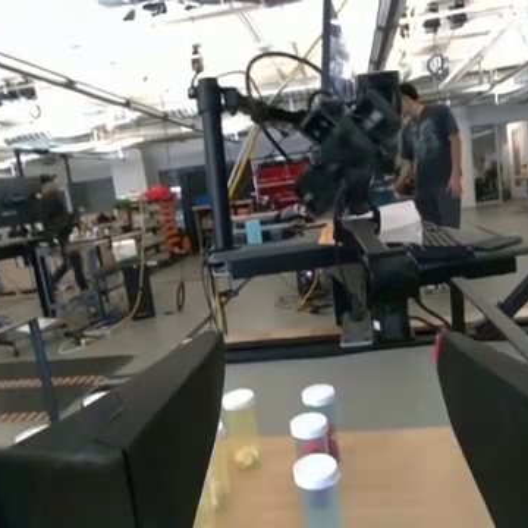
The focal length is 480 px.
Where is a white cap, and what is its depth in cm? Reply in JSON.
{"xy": [317, 474], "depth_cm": 25.6}
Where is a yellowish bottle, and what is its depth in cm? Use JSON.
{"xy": [238, 402], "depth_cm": 37.0}
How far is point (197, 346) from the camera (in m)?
0.095
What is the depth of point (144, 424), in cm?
6.4
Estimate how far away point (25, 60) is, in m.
3.694
